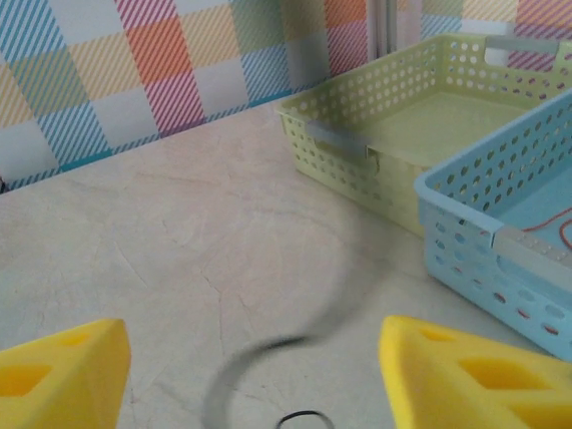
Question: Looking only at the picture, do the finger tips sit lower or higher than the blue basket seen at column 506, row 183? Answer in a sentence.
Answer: The finger tips are lower in the picture.

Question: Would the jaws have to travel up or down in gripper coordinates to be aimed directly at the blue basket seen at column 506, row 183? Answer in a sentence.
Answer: It's down.

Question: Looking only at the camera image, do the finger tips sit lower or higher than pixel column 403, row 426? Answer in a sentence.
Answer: In the camera image, the finger tips appear higher than pixel column 403, row 426.

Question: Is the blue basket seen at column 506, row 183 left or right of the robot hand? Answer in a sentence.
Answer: I'd say right.

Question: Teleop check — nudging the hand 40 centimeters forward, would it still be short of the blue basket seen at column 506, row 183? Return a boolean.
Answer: false

